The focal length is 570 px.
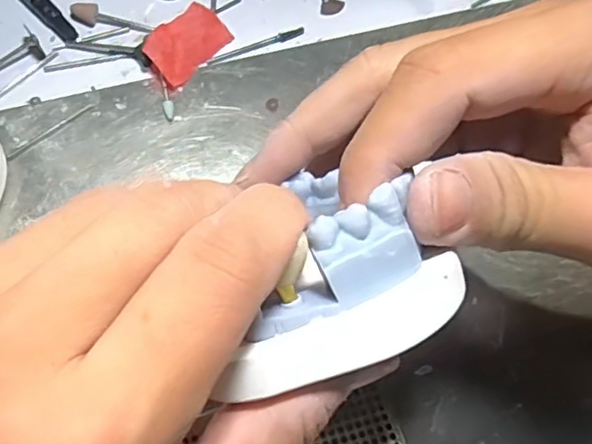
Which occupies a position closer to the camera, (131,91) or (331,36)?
(131,91)

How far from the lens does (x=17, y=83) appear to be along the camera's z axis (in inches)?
9.67

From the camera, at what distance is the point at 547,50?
5.50 inches

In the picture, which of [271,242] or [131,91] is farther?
[131,91]

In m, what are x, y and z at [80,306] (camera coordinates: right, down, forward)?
(-0.040, 0.016, 0.102)

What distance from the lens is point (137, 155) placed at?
0.795ft

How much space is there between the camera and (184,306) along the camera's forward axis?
0.339 feet

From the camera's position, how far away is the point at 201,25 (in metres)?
0.261

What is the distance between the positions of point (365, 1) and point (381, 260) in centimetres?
20.0

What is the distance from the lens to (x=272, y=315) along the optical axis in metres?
0.130

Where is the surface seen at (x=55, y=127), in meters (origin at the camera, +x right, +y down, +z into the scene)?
(-0.109, -0.043, 0.241)

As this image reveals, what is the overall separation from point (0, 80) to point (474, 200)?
21.5cm

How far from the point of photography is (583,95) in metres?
0.146

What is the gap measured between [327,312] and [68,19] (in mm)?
206

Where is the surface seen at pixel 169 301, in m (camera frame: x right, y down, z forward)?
(-0.024, 0.015, 0.104)

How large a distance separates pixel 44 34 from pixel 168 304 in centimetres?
20.9

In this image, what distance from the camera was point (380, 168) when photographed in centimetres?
14.0

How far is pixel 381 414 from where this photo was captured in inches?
8.68

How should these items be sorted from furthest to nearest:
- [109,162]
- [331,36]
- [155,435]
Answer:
[331,36] > [109,162] > [155,435]

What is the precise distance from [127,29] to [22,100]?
0.202ft

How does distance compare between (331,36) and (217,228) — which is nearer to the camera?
(217,228)

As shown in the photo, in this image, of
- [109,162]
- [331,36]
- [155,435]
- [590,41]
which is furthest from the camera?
[331,36]

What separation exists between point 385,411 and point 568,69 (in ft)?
0.444
